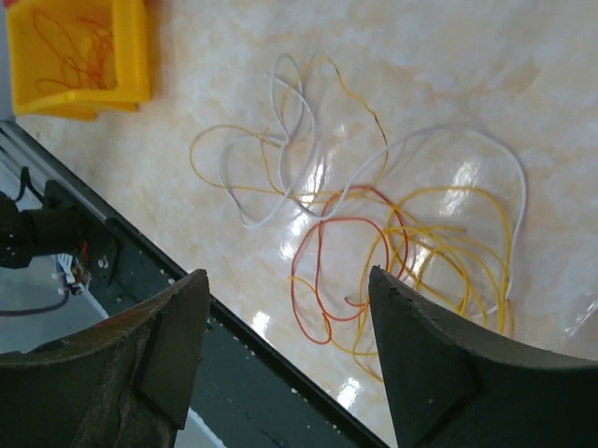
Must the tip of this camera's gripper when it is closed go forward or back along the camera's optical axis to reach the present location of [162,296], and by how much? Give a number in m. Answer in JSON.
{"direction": "back", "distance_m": 0.039}

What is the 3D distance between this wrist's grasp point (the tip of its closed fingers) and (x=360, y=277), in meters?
0.151

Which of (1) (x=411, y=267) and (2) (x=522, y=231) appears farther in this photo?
(1) (x=411, y=267)

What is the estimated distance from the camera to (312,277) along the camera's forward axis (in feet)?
1.030

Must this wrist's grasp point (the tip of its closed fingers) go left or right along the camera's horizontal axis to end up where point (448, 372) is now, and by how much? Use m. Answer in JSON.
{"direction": "right", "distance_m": 0.034}

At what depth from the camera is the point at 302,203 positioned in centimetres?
31.2

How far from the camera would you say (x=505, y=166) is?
228 mm

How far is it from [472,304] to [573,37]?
16.9cm

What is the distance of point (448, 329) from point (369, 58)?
0.237 metres

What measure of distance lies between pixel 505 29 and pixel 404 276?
0.565 ft

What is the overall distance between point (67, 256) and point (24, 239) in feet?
0.396

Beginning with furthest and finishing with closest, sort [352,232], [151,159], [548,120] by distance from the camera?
1. [151,159]
2. [352,232]
3. [548,120]

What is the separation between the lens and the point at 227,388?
1.233ft

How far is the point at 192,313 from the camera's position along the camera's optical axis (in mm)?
121

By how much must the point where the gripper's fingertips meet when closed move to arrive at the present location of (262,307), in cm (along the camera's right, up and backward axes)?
(-3.1, -5.6, -19.9)

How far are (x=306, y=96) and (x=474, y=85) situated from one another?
0.127 meters

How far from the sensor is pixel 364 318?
290 millimetres

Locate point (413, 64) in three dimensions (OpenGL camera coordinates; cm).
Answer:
(8.0, 11.3, -25.3)

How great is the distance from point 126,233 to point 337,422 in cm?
33.4

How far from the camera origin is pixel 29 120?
57.9 cm

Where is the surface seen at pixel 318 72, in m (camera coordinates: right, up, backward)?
(0.015, 0.125, -0.294)

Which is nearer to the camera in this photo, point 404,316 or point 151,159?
point 404,316

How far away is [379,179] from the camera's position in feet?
0.898

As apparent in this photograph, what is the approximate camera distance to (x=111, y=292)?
47.6 cm

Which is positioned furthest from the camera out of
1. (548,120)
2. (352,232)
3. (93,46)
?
(93,46)

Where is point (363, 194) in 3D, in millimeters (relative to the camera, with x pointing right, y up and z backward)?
(50, 25, -281)
